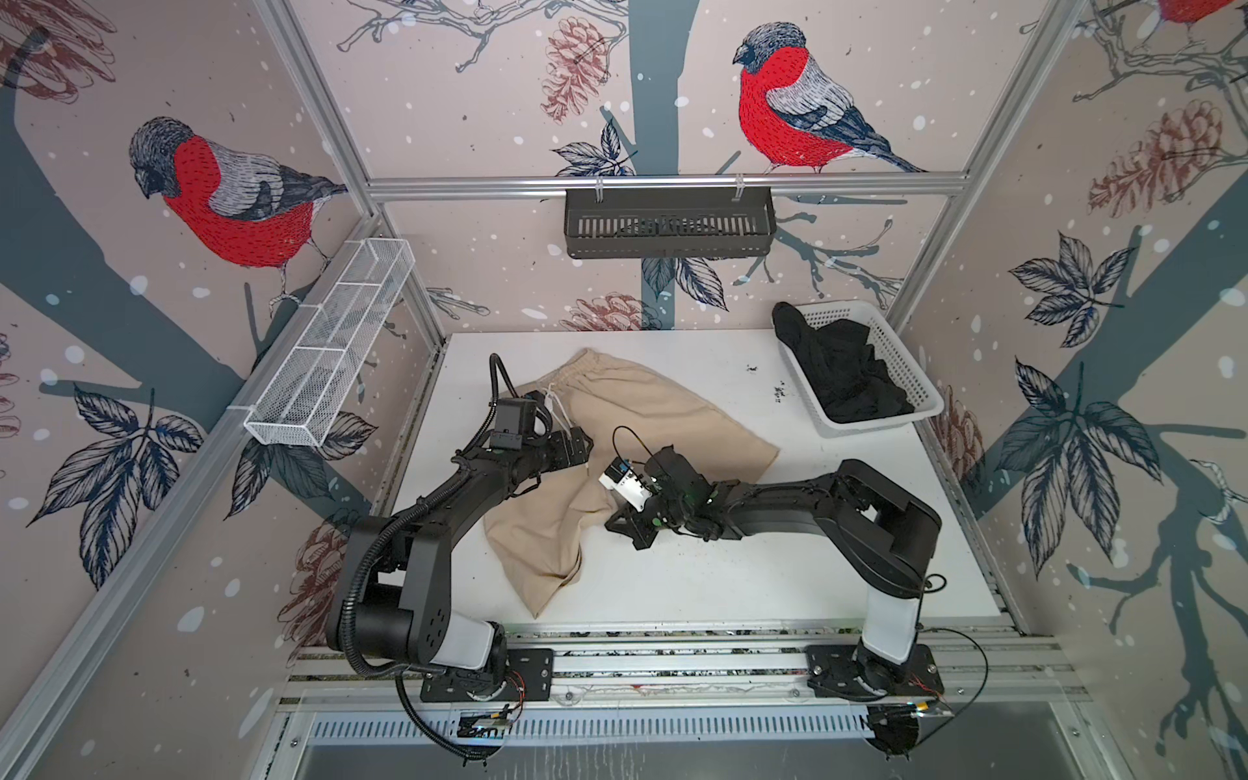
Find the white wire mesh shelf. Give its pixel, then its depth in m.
(347, 303), 0.859 m
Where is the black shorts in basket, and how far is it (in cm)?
(838, 359), 110.0 cm
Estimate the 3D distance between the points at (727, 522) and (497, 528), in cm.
44.8
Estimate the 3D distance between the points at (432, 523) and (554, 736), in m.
0.453
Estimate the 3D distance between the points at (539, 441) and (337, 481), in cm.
41.1
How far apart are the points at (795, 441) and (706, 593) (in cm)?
37.8
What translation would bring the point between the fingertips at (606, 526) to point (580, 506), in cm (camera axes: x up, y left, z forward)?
3.3, 5.0, 1.8
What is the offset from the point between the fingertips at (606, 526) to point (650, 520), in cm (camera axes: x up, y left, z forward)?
3.6, -7.9, -8.2
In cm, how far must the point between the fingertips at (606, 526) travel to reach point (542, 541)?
12.2
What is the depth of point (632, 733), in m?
0.701
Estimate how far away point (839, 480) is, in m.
0.541
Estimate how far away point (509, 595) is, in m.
0.825
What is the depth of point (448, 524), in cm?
48.8
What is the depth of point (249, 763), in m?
0.684
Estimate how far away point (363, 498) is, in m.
0.957
